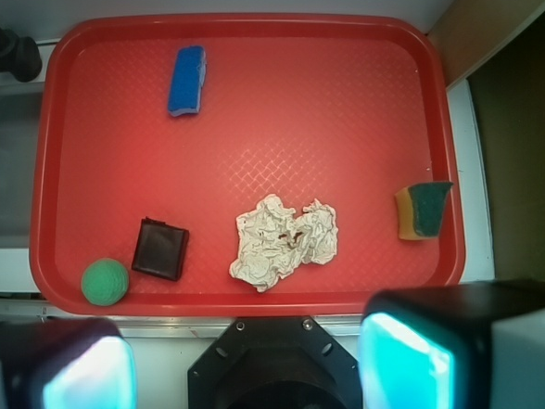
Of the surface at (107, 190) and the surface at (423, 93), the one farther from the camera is the surface at (423, 93).
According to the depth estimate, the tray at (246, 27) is 321 mm from the camera.
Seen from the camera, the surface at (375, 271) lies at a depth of 305 mm.
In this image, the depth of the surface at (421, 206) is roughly 293 mm.
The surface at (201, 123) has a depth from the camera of 309 mm.
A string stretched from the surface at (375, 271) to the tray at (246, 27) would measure 285 mm.
